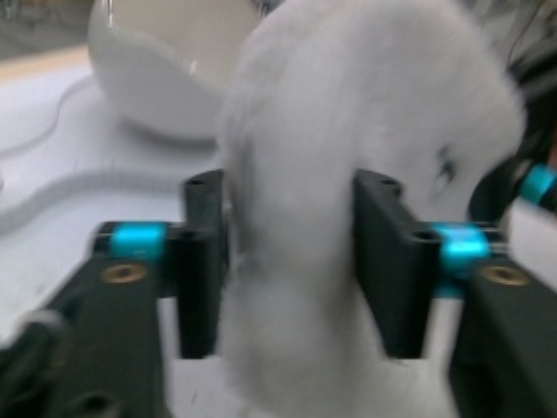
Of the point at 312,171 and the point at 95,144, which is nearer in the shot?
the point at 312,171

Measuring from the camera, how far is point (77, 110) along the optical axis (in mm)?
307

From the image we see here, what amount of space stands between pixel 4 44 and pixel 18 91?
1.81 metres

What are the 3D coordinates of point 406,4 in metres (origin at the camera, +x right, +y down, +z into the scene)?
(0.029, -0.046, 0.097)

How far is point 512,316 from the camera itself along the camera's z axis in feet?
0.20

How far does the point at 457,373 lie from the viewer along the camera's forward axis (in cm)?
7.6

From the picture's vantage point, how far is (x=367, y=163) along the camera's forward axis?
0.11m

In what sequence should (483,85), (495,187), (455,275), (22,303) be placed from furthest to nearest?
1. (22,303)
2. (495,187)
3. (483,85)
4. (455,275)

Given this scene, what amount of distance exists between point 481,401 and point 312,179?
51 millimetres

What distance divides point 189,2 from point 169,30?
0.03m

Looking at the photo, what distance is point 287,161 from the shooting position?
94mm

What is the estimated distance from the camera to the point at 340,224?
9.8 centimetres

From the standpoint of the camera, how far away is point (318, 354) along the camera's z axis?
10.1 cm

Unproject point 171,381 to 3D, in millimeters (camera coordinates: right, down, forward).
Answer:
(-45, 72, 176)

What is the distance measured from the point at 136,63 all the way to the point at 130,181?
72 mm

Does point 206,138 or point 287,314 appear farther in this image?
point 206,138

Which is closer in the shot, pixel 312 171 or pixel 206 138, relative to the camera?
pixel 312 171

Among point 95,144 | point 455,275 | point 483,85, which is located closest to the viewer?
point 455,275

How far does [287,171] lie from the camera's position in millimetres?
94

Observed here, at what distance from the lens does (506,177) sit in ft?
0.54

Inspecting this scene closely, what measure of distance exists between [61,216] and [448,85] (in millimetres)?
211

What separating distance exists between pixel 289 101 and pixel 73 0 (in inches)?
113.22

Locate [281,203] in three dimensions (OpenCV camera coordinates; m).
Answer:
(0.000, -0.001, 0.095)
